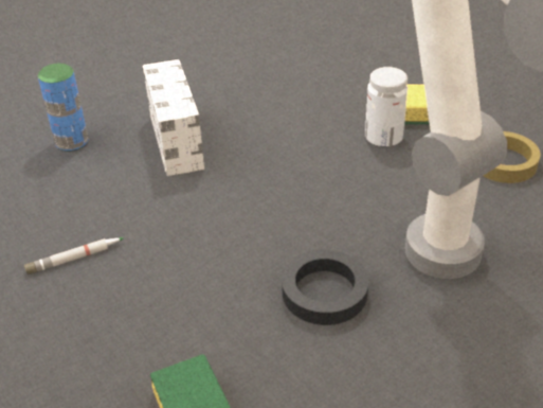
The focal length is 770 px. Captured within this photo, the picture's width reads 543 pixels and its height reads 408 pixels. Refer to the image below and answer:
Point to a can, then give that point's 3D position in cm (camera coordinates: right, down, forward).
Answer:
(64, 106), at (-31.6, -14.8, 118.0)

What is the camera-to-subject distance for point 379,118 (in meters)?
1.187

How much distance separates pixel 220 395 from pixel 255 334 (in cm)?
12.1

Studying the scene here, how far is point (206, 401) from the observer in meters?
0.831

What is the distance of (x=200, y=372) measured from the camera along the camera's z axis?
33.88 inches

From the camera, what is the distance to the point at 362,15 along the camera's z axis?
1569 mm

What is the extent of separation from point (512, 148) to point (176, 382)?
664 millimetres

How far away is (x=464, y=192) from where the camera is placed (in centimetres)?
93.2

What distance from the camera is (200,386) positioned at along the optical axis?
846 millimetres

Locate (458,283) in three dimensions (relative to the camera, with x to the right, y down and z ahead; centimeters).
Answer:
(24.2, 10.3, 99.6)

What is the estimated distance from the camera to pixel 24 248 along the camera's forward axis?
42.06 inches

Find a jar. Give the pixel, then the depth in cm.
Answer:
(386, 107), 117.1 cm

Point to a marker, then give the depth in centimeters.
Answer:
(70, 255), 103.8 centimeters

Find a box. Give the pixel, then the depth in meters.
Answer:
(174,118), 1.122 meters

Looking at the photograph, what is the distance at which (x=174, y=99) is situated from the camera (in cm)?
116.1

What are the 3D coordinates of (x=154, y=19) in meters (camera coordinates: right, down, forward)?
(-0.239, -0.375, 1.577)
